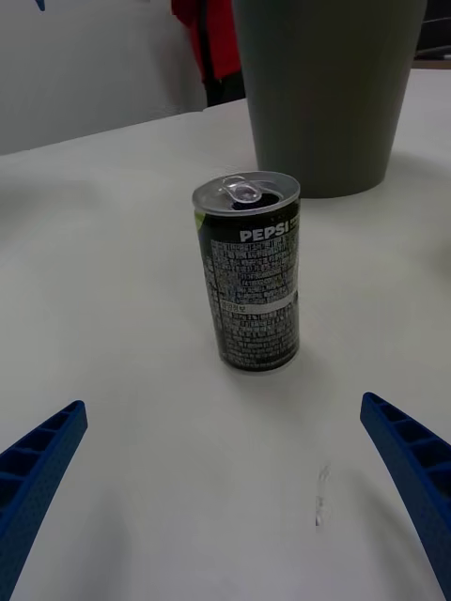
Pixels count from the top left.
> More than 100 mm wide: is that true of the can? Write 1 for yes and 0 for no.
0
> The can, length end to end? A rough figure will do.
111 mm
